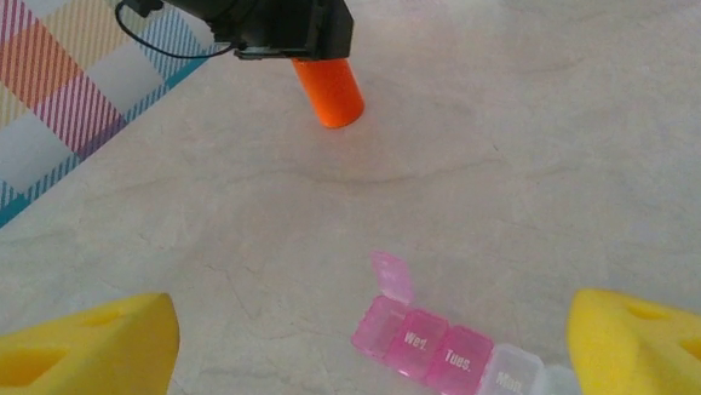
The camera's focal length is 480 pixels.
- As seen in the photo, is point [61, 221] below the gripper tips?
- no
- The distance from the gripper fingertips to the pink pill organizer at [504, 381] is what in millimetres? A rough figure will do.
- 208 mm
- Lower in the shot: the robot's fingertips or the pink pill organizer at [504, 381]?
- the pink pill organizer at [504, 381]
